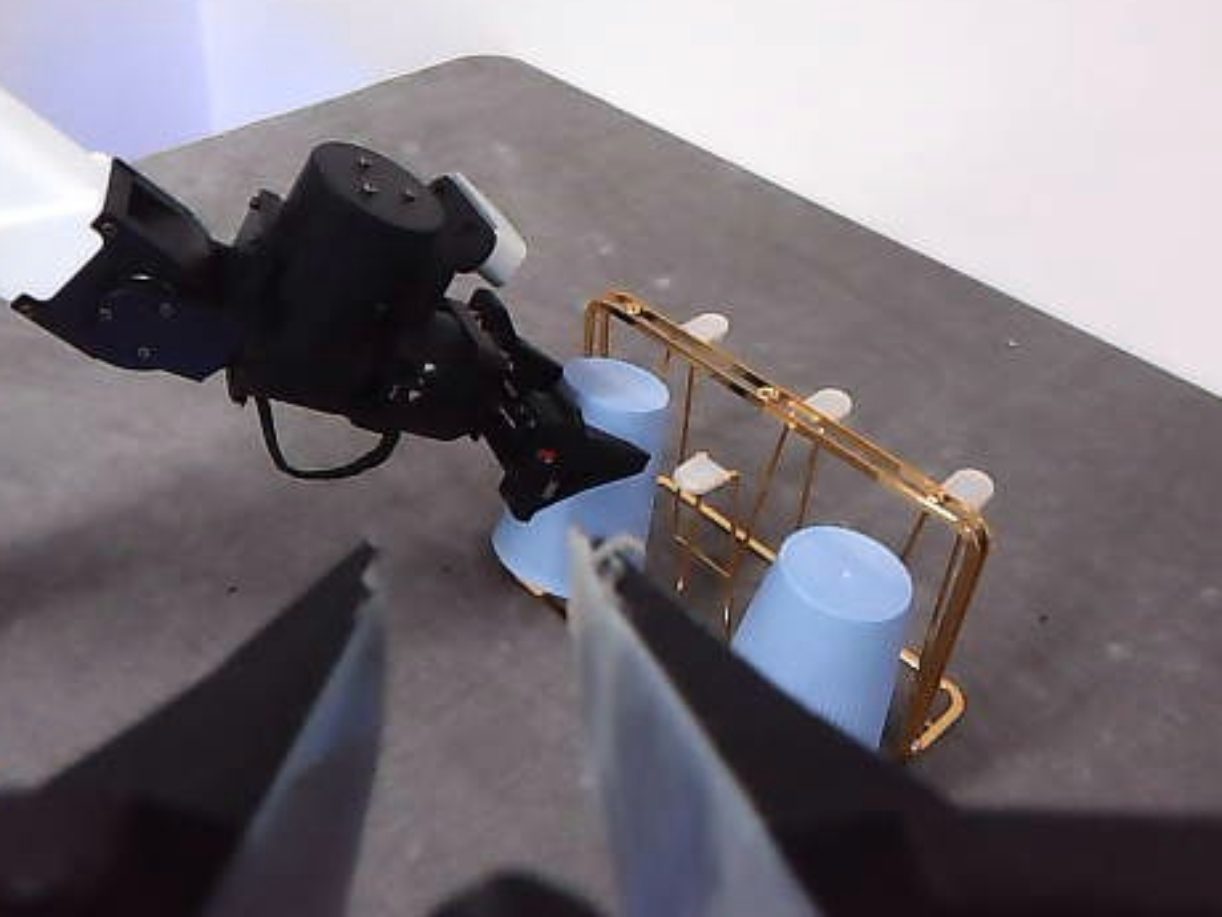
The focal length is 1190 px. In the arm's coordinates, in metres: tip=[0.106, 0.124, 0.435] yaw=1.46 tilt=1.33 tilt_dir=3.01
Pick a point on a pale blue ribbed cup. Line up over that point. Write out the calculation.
Pale blue ribbed cup: pixel (824, 623)
Spot straight below the gripper: below the picture
Gap right in the picture: about 0.152 m
Gap up in the picture: about 0.248 m
Picture right, in the arm's axes = (cos(yaw), sin(yaw)) = (cos(1.46), sin(1.46)) = (0.111, 0.994)
Picture up, in the arm's axes = (-sin(yaw), cos(yaw)) = (-0.994, 0.111)
Move = gap right * picture right + gap up * picture up = 0.152 * (0.111, 0.994) + 0.248 * (-0.994, 0.111) = (-0.230, 0.179) m
New position = tip + move = (0.106, 0.124) + (-0.230, 0.179) = (-0.124, 0.303) m
Distance to move = sqrt((-0.230)^2 + 0.179^2) = 0.291 m
Lined up already (within 0.02 m)? 0.291 >= 0.02, so no
